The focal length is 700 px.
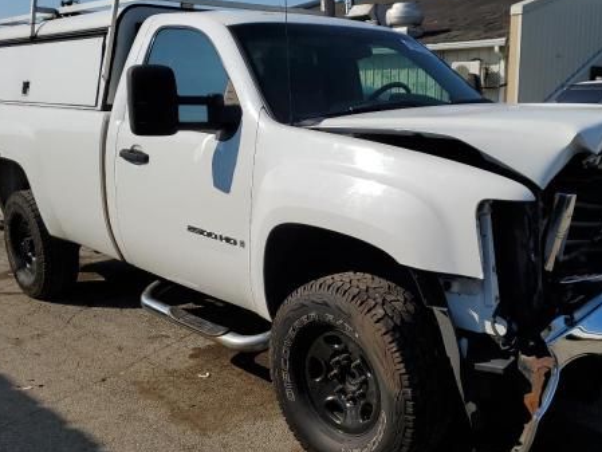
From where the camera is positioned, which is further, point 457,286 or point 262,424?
point 262,424

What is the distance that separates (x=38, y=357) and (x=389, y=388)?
2.80 metres

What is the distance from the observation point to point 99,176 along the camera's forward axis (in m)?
4.45

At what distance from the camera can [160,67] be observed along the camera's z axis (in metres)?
3.29

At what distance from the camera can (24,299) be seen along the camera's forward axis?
5.90 meters

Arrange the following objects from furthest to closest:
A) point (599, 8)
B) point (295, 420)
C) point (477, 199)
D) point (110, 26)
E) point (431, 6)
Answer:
point (431, 6) → point (599, 8) → point (110, 26) → point (295, 420) → point (477, 199)

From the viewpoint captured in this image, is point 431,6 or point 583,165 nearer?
point 583,165

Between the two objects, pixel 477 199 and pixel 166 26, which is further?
pixel 166 26

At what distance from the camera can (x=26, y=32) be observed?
5820 mm

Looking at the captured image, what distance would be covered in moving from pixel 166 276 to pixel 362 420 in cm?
170

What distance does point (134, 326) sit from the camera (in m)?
5.19

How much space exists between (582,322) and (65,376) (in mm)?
3087

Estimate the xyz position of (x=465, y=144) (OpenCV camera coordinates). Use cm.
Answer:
(65, -32, 270)

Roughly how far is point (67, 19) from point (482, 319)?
165 inches

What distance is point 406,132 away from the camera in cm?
284

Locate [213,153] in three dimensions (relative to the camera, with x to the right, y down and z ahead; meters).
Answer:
(-0.44, -0.36, 3.56)

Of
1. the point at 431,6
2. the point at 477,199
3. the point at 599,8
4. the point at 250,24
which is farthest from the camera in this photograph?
the point at 431,6

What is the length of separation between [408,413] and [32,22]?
4596 millimetres

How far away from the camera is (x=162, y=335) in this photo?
16.3 feet

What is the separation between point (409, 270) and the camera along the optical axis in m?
2.70

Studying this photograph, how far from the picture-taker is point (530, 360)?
2430mm

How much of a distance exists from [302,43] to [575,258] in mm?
1917

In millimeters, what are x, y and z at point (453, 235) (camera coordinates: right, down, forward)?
(546, 33, 2461)
